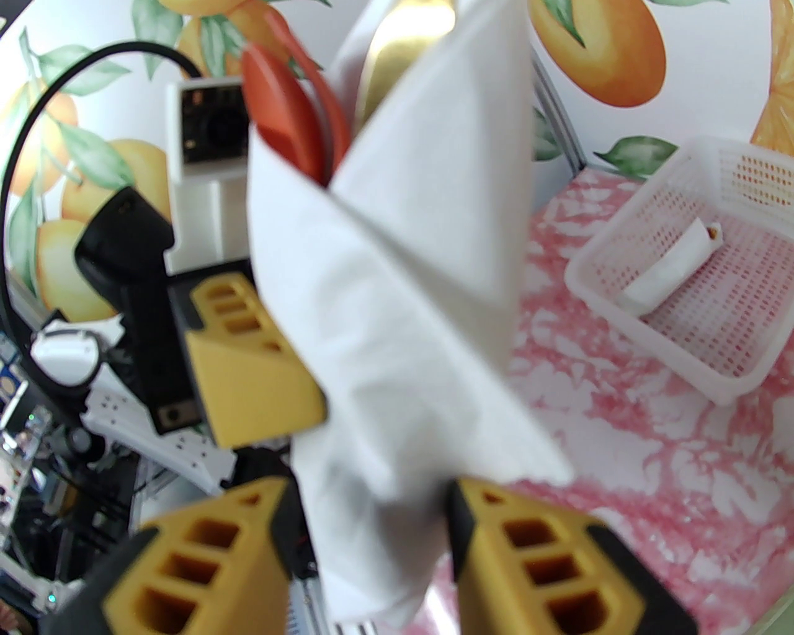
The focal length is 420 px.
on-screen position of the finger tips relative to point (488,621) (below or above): above
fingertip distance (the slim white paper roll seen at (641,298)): 44.1 centimetres
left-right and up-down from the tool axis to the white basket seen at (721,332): right 38.2 centimetres, then down 9.5 centimetres
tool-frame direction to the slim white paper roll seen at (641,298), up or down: down
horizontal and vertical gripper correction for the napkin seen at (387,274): right 0.0 centimetres, then up 5.6 centimetres
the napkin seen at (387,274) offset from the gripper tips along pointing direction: 0.8 centimetres
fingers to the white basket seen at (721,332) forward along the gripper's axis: 21.4 centimetres
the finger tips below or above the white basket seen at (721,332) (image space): below
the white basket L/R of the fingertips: right
